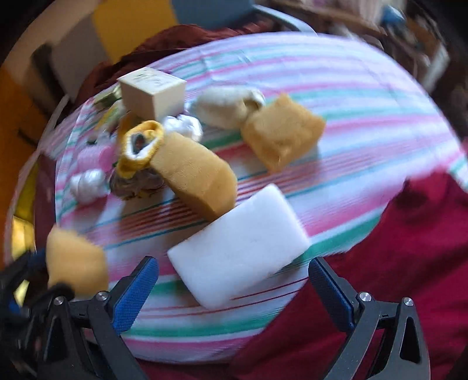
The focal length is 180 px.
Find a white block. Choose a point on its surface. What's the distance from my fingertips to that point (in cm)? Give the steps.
Where the fingertips would meet: at (234, 254), depth ~ 12.9 cm
White block: at (246, 245), depth ~ 12.9 cm
Forward = object depth - fingertip depth = 12.9 - 12.9 = 0.0 cm
Right of the fingertips ~ 0.9 cm
Down from the fingertips ~ -0.6 cm
Straight-line distance = sqrt(forward**2 + right**2 + down**2) = sqrt(0.0**2 + 0.9**2 + (-0.6)**2) = 1.1 cm
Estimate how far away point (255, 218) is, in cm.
13.3
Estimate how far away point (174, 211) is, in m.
0.173
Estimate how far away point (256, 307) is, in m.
0.135
